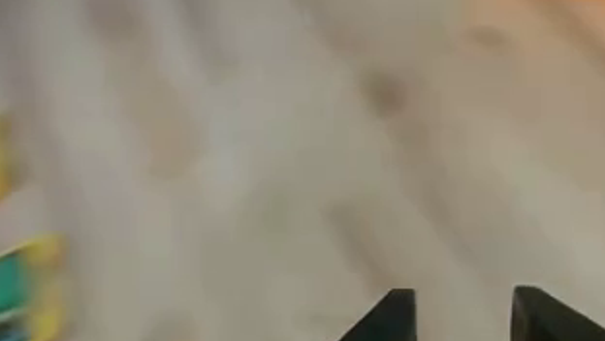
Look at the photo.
What is the distance between the camera and pixel [289, 235]?
A: 231cm
B: 64cm
C: 34cm
D: 122cm

C

Depth of pixel [547, 165] from the viewer?
A: 30cm
B: 120cm
C: 76cm
D: 48cm

A

In this picture, how far from the camera is pixel [152, 202]?
A: 39cm
B: 59cm

A

Can you measure pixel [171, 301] to pixel [547, 165]?
A: 21cm
B: 38cm
C: 11cm

A

I need to know which is nearer the camera, pixel [231, 53] or pixel [140, 318].
A: pixel [231, 53]
B: pixel [140, 318]

B

